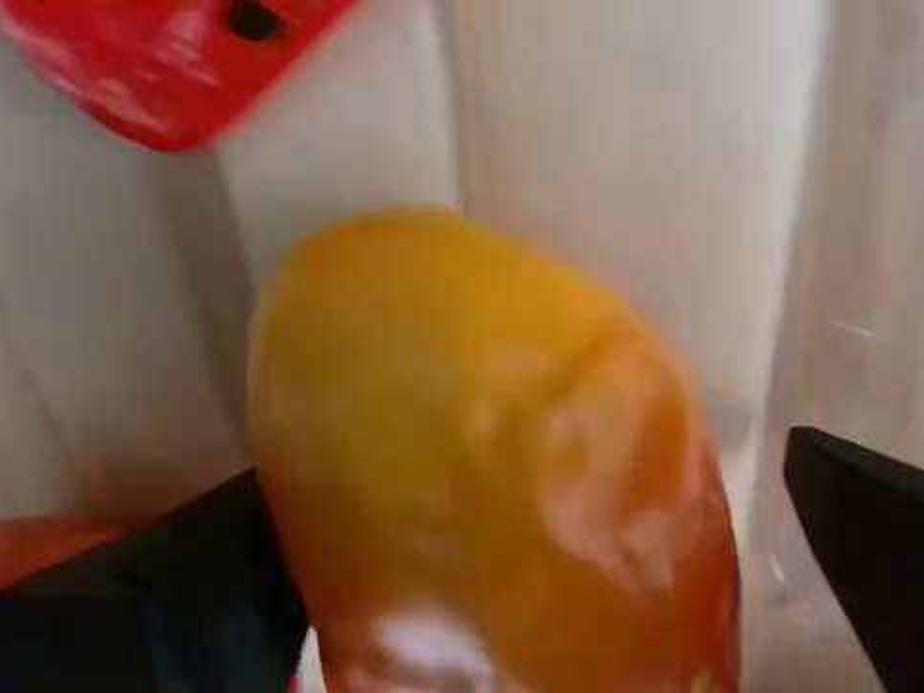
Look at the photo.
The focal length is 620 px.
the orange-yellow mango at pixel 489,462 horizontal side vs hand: left
